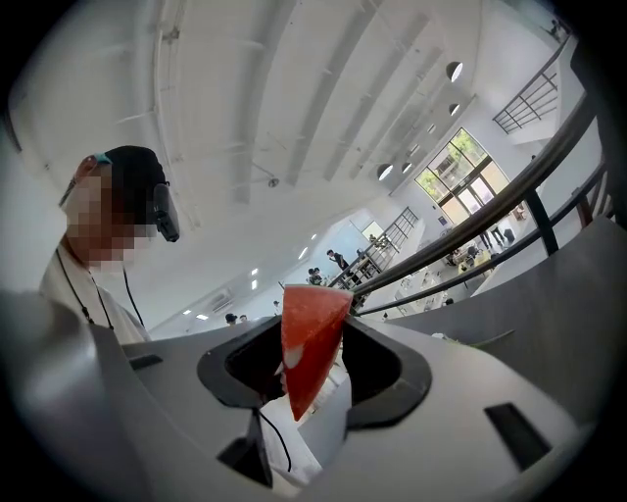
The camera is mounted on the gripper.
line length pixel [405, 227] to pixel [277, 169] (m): 5.056
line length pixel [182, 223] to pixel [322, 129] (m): 3.284
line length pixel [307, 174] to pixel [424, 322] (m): 3.897
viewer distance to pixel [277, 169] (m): 2.918
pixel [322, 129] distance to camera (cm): 272.0
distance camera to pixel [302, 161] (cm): 313.0
